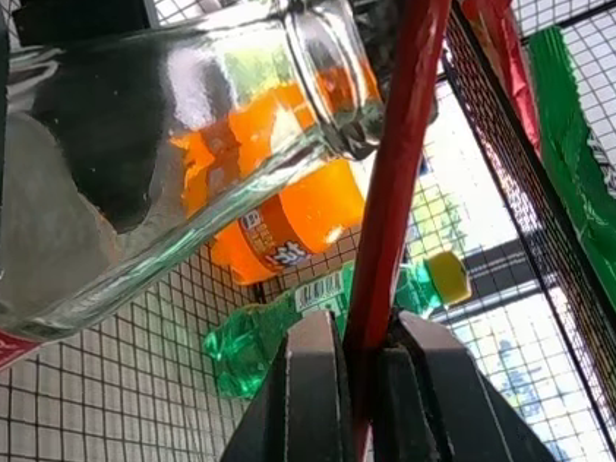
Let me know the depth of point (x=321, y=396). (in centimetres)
6.9 cm.
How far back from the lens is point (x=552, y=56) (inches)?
8.4 in.
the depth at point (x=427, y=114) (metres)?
0.077 m.
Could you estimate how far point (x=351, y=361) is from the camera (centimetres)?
8.2 cm.
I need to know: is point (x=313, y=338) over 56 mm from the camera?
Yes.
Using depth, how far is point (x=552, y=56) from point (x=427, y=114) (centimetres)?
16.1 cm.
